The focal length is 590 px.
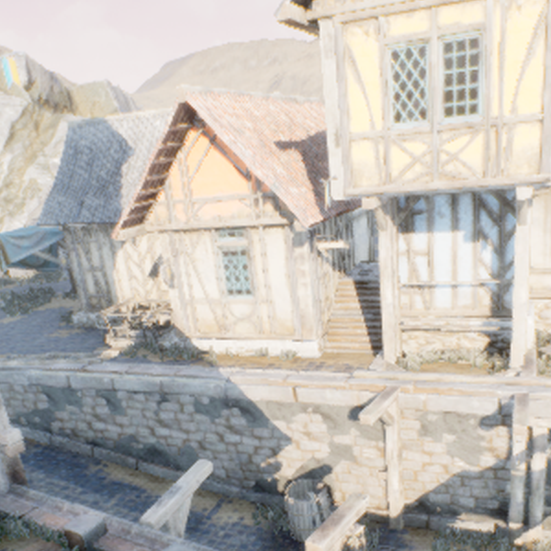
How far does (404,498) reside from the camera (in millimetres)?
12446

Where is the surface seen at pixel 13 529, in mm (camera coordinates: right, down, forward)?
(-3854, 3780, 8281)

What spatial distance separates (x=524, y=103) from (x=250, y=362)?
8276 millimetres

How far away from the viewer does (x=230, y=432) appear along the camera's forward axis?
13.9m

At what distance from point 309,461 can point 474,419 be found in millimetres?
3950

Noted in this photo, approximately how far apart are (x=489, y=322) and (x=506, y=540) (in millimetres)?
4723

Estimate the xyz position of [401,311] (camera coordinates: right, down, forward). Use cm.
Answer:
(297, 94, 1376)

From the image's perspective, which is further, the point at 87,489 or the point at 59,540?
the point at 87,489

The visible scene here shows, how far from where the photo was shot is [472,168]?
1057 centimetres

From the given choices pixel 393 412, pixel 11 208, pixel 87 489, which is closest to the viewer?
pixel 393 412

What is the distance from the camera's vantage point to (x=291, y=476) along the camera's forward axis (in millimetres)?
13483

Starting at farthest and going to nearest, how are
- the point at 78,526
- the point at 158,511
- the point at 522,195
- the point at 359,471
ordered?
the point at 359,471 → the point at 522,195 → the point at 158,511 → the point at 78,526

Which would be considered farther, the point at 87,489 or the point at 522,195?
the point at 87,489

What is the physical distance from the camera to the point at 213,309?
1553 cm

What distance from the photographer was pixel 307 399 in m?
12.7

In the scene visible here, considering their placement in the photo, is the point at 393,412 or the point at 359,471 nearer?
the point at 393,412

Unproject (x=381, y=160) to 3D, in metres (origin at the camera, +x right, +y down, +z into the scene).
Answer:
(1.94, -1.98, 11.13)

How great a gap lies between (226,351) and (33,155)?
30.6 metres

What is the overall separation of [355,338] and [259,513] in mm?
4942

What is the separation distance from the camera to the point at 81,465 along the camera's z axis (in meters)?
15.3

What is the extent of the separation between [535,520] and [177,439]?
8.55 meters

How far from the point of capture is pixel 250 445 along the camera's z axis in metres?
13.7

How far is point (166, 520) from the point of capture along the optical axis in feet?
27.5
